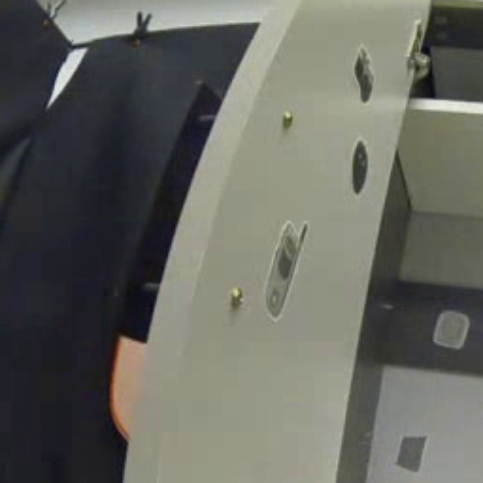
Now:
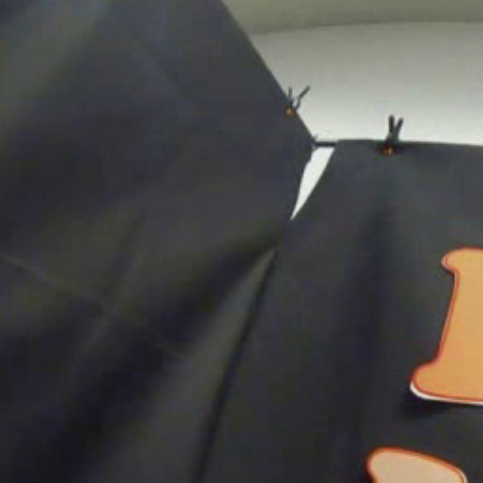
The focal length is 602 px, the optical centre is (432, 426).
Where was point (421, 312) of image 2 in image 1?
[162, 173]
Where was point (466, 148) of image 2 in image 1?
[207, 29]
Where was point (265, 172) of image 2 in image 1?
[20, 73]
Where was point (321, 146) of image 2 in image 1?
[77, 47]
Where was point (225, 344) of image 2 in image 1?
out of view
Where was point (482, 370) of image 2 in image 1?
hidden
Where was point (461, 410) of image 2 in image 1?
hidden
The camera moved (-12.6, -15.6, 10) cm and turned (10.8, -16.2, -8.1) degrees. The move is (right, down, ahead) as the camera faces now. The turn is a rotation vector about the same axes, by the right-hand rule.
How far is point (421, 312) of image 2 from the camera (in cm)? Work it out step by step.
Same point in image 1: (162, 173)
Lens distortion: too large to triangulate
Depth by eye ≈ 93.8 cm
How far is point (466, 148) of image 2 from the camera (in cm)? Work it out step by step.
Same point in image 1: (207, 29)
Lens distortion: too large to triangulate
Depth by eye ≈ 106.1 cm
